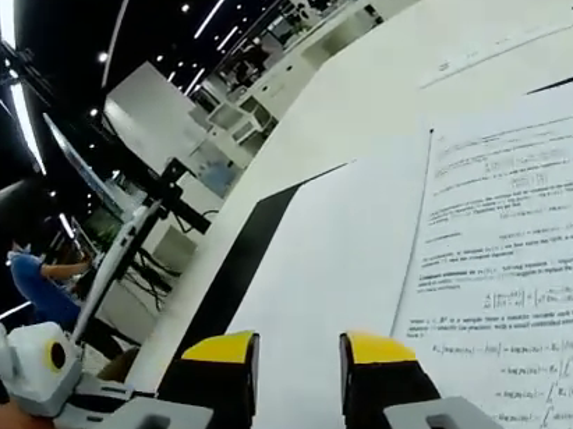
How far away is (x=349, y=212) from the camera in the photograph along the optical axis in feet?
0.808

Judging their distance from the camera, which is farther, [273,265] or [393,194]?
[273,265]

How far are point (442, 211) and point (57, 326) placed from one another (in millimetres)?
314

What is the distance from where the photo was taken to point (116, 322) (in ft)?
4.952

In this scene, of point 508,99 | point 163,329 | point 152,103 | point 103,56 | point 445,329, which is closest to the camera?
point 445,329

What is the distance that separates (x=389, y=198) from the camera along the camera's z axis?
0.214 m

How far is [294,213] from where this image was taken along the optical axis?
1.074ft

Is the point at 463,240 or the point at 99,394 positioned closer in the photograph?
the point at 463,240

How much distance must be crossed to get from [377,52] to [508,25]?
34.8 cm

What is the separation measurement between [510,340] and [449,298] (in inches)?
1.62

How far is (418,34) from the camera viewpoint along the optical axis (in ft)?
1.447

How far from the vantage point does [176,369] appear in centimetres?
6.9

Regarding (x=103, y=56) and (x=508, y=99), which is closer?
(x=508, y=99)

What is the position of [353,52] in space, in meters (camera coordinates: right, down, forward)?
(0.187, -0.458, 0.727)

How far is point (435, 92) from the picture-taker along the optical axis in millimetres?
272

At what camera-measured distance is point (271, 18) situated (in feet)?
15.118

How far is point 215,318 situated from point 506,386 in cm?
29.0

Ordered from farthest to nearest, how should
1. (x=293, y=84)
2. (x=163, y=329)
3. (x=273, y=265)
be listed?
1. (x=293, y=84)
2. (x=163, y=329)
3. (x=273, y=265)

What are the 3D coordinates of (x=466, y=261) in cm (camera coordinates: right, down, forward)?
(9.2, 2.4, 12.9)

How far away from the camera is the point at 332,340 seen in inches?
6.53

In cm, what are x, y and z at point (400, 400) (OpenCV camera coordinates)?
(3.0, 5.1, 6.4)

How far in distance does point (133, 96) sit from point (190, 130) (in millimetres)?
1157

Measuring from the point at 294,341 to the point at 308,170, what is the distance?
0.812 ft
